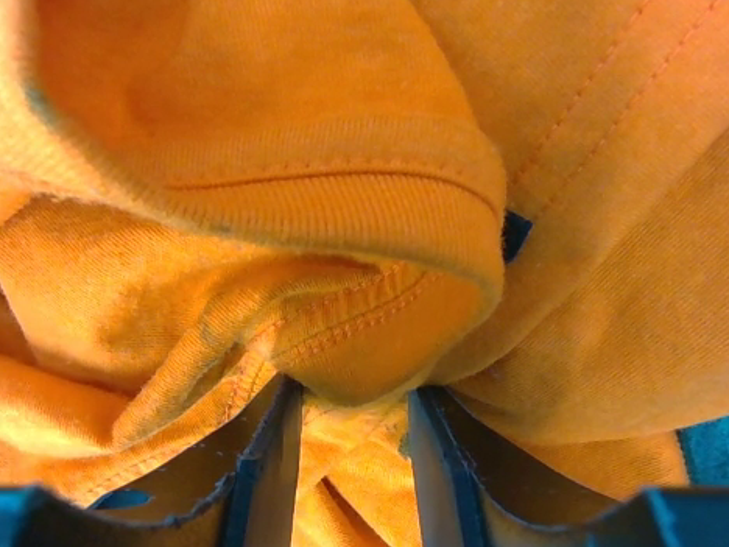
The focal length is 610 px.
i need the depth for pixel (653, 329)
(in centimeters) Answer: 11 cm
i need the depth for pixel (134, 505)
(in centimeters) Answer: 7 cm
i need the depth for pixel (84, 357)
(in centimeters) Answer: 12 cm
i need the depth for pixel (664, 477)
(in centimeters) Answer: 13 cm
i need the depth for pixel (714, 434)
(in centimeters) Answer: 13 cm
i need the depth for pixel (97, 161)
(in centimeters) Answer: 8 cm
